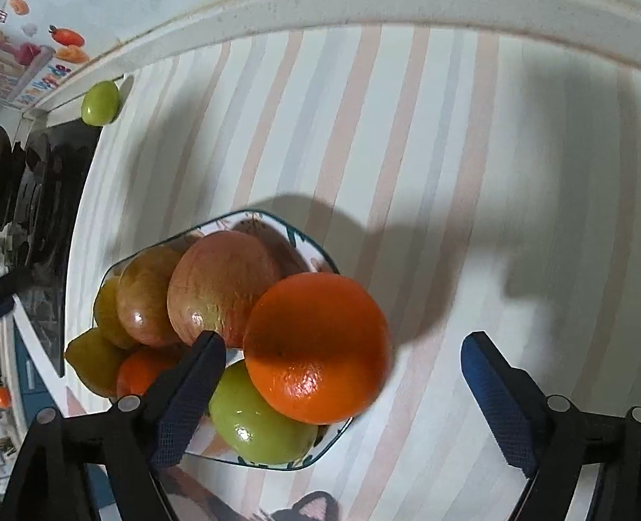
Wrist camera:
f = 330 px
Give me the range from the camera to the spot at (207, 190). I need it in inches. 9.7
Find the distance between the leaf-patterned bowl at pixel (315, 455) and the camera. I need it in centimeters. 15.9
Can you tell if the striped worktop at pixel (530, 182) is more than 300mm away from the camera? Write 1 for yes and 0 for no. 0
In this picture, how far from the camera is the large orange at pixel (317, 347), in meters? 0.112
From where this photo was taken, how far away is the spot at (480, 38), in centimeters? 15.8
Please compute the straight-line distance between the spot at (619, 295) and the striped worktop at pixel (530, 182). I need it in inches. 3.2
